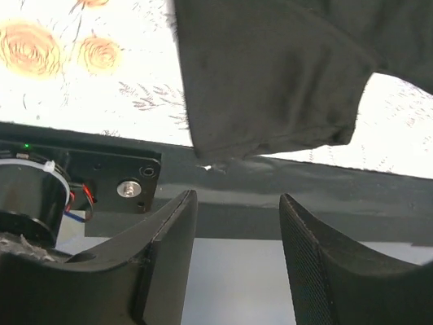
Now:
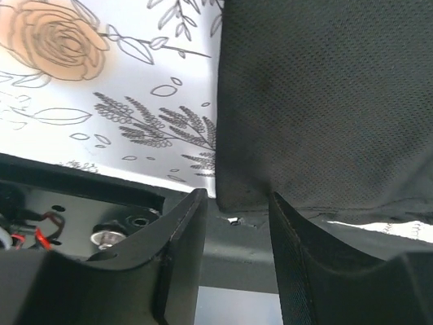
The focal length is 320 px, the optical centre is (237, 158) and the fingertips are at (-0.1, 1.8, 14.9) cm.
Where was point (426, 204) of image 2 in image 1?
[323, 131]
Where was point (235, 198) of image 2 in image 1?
[204, 141]
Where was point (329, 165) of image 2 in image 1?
[252, 109]
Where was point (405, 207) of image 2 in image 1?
[311, 134]
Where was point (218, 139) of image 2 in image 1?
[187, 102]
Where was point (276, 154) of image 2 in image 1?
[220, 107]
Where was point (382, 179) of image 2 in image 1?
[286, 112]
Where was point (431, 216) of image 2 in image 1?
[331, 139]
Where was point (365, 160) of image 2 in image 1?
[271, 102]
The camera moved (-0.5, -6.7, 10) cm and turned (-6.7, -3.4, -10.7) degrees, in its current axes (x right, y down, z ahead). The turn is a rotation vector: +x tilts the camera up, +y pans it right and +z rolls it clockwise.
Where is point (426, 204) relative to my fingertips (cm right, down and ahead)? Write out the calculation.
Same point in image 1: (323, 131)
Lens distortion: small
Without the rotation = (323, 131) rotated by (6.7, 3.4, 10.7) degrees = (352, 111)
Disparity in y = 111 - 204 = -93 px
Pixels from centre = 111 - 158 = -47 px
Depth = (focal length * move down - pixels from centre * move ahead) / disparity = (320 * (-6.7) - (-47) * 10) / (-93) = (-2144 - (-470)) / (-93) = -1674 / (-93) = 18.0 cm
Right of the camera ≈ 10.8 cm
Down from the camera ≈ 2.6 cm
Offset = (right, down, depth) - fingertips = (10.8, 2.6, 18.0) - (-0.1, 1.8, 14.9) = (10.9, 0.8, 3.1) cm
If I closed now, would that point be between the fingertips? no
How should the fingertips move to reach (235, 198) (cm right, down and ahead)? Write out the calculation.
Same point in image 1: (204, 141)
Lens distortion: small
Without the rotation = (204, 141) rotated by (6.7, 3.4, 10.7) degrees = (230, 99)
Disparity in y = 99 - 198 = -99 px
Pixels from centre = 99 - 158 = -59 px
Depth = (focal length * move down - pixels from centre * move ahead) / disparity = (320 * (-6.7) - (-59) * 10) / (-99) = (-2144 - (-590)) / (-99) = -1554 / (-99) = 15.7 cm
Right of the camera = (x - centre x) * depth / focal length = (235 - 237) * 15.7 / 320 = -0.1 cm
Down from the camera = (y - centre y) * depth / focal length = (198 - 158) * 15.7 / 320 = 2.0 cm
Offset = (right, down, depth) - fingertips = (-0.1, 2.0, 15.7) - (-0.1, 1.8, 14.9) = (0.0, 0.2, 0.8) cm
If I closed now, would that point be between the fingertips? yes
